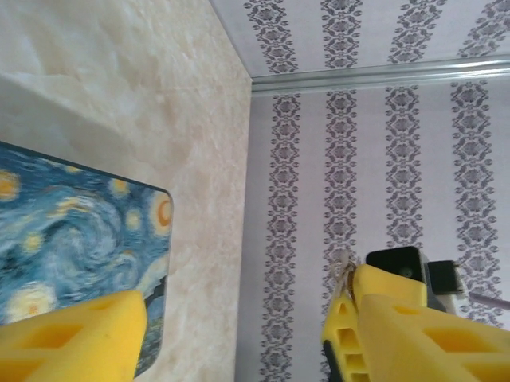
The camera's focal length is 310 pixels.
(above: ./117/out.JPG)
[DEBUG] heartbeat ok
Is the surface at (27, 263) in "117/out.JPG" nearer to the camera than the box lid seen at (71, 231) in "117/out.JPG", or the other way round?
surface at (27, 263) in "117/out.JPG"
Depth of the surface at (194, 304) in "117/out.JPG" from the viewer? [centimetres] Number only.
45.6
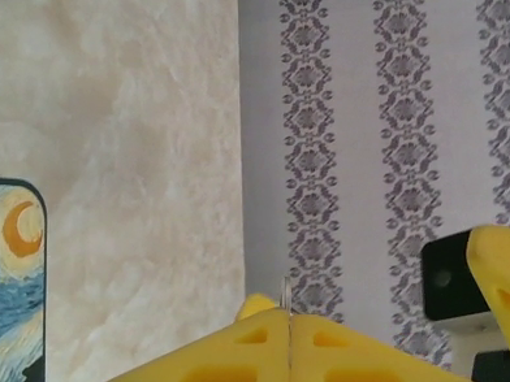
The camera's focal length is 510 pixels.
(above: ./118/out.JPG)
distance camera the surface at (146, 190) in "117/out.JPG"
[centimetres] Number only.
21.4
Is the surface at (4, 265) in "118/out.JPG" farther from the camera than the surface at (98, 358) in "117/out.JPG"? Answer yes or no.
yes
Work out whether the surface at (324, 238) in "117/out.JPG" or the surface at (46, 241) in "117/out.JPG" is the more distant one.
surface at (324, 238) in "117/out.JPG"
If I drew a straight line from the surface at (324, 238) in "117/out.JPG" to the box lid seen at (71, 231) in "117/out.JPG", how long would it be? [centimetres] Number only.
62.4
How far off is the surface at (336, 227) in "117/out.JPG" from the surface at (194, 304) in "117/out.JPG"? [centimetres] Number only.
38.8
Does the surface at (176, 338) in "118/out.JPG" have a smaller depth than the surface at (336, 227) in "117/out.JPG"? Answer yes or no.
yes
